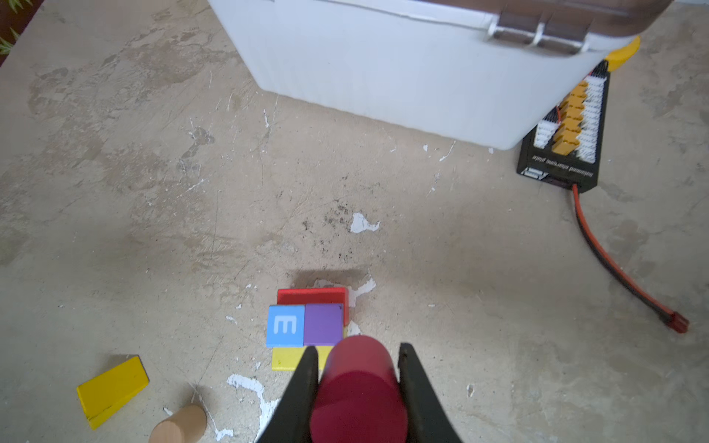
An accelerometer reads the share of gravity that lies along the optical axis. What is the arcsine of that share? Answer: 73 deg
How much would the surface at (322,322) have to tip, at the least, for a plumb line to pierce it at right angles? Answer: 1 deg
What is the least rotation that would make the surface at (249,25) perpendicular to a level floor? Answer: 5 deg
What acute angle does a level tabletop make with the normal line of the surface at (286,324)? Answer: 89 deg
